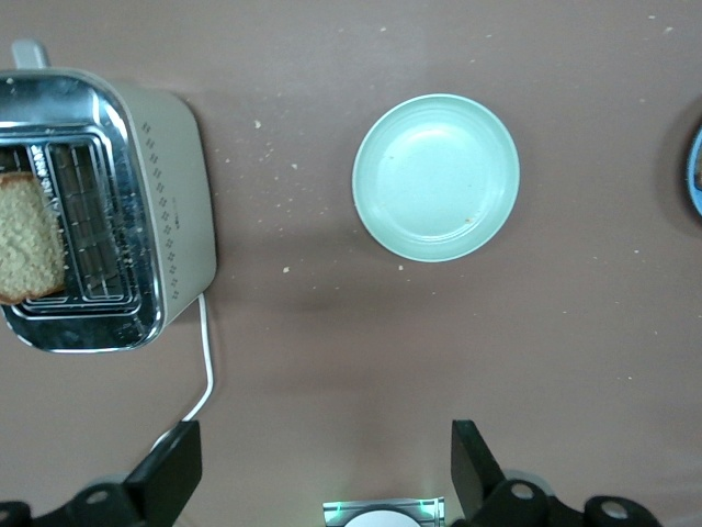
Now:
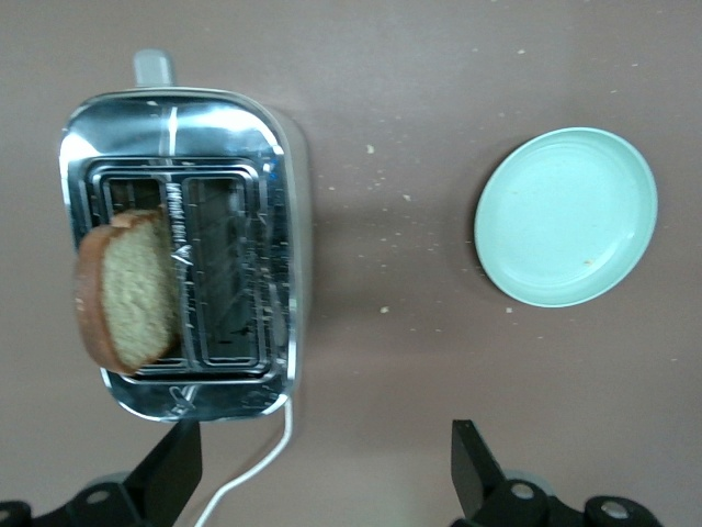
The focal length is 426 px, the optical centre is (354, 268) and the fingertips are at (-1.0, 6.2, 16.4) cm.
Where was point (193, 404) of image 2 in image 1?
[79, 336]
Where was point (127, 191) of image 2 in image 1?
[14, 158]
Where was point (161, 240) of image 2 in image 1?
[39, 197]
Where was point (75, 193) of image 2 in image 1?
out of view
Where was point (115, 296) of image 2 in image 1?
out of view
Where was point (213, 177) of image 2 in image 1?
[70, 141]
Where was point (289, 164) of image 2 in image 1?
[133, 128]
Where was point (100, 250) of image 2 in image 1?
out of view
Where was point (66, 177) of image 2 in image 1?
out of view
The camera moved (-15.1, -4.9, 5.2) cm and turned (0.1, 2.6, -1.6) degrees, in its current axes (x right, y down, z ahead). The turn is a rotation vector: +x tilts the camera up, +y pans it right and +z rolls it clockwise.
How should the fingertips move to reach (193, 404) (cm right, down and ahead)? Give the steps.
Match in image 1: (79, 336)
Lens distortion: small
Without the rotation = (79, 336) rotated by (-0.1, -2.6, 1.6) degrees = (49, 331)
Parallax in x = 49 - 193 = -144 px
Pixels from centre = 49 - 354 = -305 px
Depth = (focal length · move right - pixels from centre · move ahead) / parallax = (426 · (-15.1) - (-305) · 5.2) / (-144) = (-6432.6 - (-1586)) / (-144) = -4846.6 / (-144) = 33.7 cm
Right of the camera = (x - centre x) · depth / focal length = (193 - 354) · 33.7 / 426 = -12.7 cm
Down from the camera = (y - centre y) · depth / focal length = (404 - 268) · 33.7 / 426 = 10.8 cm
From the fingertips = (right, down, depth) - fingertips = (-12.7, 10.8, 33.7) - (-1.0, 6.2, 16.4) = (-11.7, 4.6, 17.3) cm
Would the fingertips close on that exact spot? no
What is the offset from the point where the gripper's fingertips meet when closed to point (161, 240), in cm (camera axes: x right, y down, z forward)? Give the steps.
Match in image 1: (39, 197)
Lens distortion: small
Without the rotation = (39, 197) rotated by (-0.1, -2.6, 1.6) degrees = (10, 186)
Parallax in x = 10 - 161 = -151 px
Pixels from centre = 10 - 354 = -344 px
Depth = (focal length · move right - pixels from centre · move ahead) / parallax = (426 · (-15.1) - (-344) · 5.2) / (-151) = (-6432.6 - (-1788.8)) / (-151) = -4643.8 / (-151) = 30.8 cm
Right of the camera = (x - centre x) · depth / focal length = (161 - 354) · 30.8 / 426 = -14.0 cm
Down from the camera = (y - centre y) · depth / focal length = (240 - 268) · 30.8 / 426 = -2.0 cm
From the fingertips = (right, down, depth) - fingertips = (-14.0, -2.0, 30.8) - (-1.0, 6.2, 16.4) = (-13.0, -8.2, 14.4) cm
Would the fingertips close on that exact spot? no
